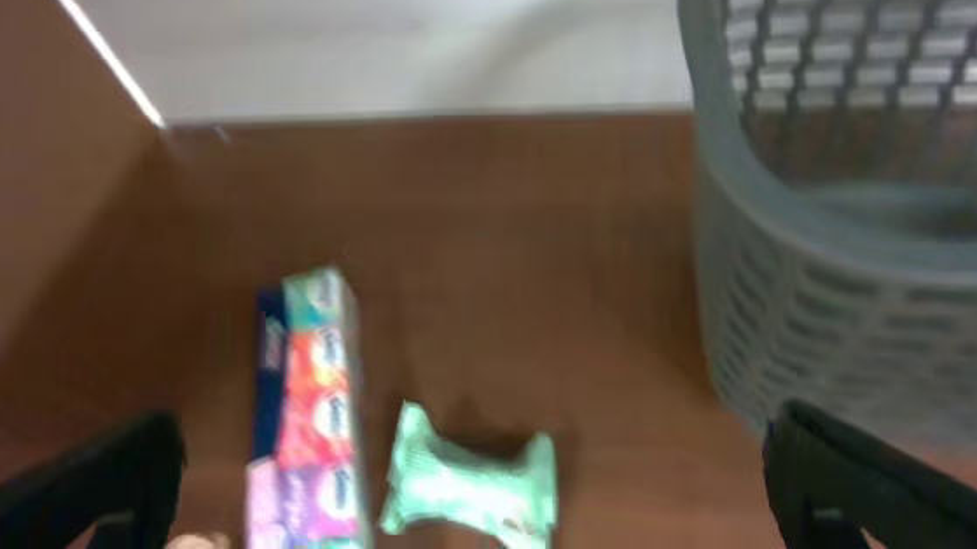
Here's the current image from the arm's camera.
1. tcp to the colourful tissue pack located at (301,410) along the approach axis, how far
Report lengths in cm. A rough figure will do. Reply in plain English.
Along the gripper's pointing direction, the colourful tissue pack located at (301,410) lies ahead of the fingertips by 25 centimeters.
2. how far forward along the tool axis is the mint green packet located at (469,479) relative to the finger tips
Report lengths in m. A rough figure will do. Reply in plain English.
The approach-axis offset between the TCP and the mint green packet located at (469,479) is 0.19 meters.
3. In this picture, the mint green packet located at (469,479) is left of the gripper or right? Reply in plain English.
For alignment with the mint green packet located at (469,479), the direction of travel is left.
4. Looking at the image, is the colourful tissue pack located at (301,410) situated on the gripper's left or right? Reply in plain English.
To bring the tool in line with the colourful tissue pack located at (301,410), nudge it left.
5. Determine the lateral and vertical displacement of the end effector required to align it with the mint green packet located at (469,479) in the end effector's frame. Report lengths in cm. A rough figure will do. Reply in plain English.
The alignment correction needed for the mint green packet located at (469,479) in the gripper's frame is 1 centimeter to the left and 24 centimeters down.
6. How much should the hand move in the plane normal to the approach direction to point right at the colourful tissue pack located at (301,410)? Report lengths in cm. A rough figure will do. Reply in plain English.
The in-plane displacement from the gripper axis to the colourful tissue pack located at (301,410) amounts to 14 centimeters to the left and 22 centimeters down.
